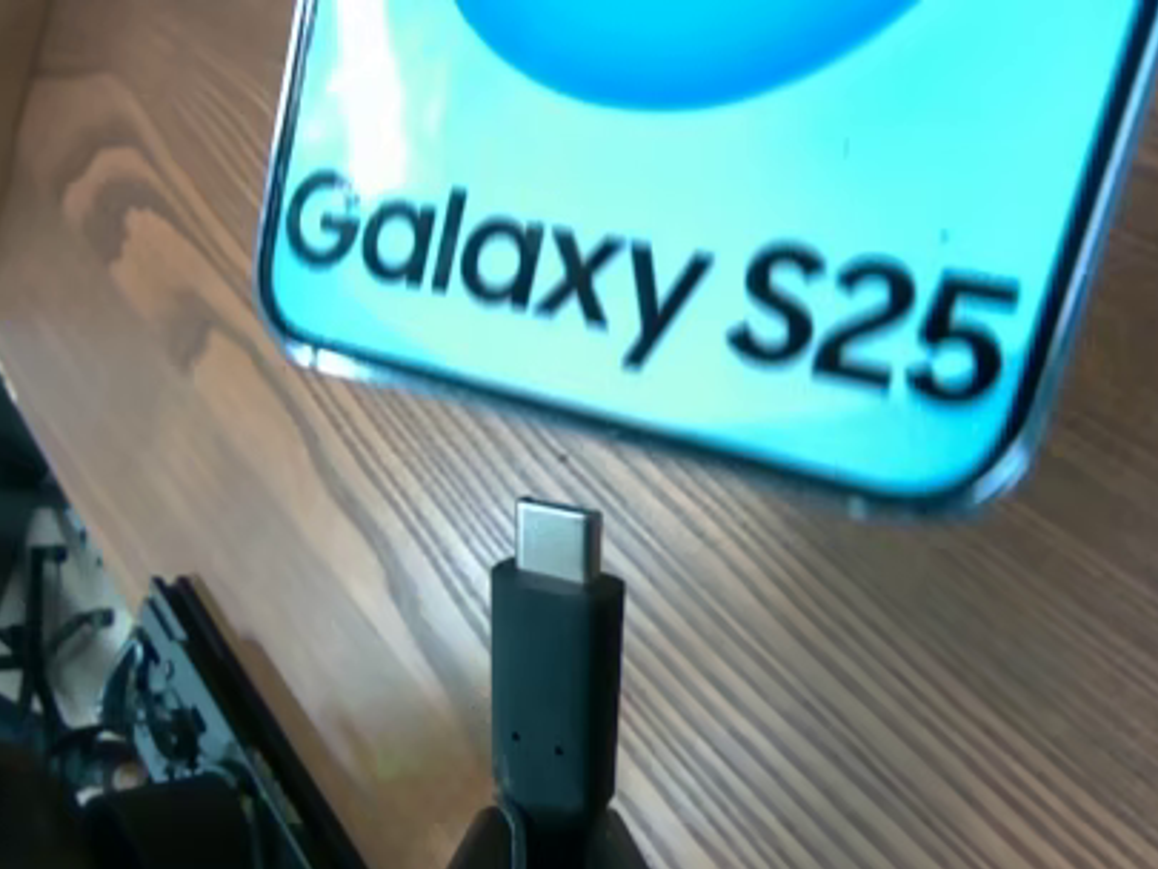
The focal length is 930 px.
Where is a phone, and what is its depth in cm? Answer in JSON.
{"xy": [710, 224], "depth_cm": 6.8}
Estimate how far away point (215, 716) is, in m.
0.418
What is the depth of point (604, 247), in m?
0.071
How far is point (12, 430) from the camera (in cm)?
133.1
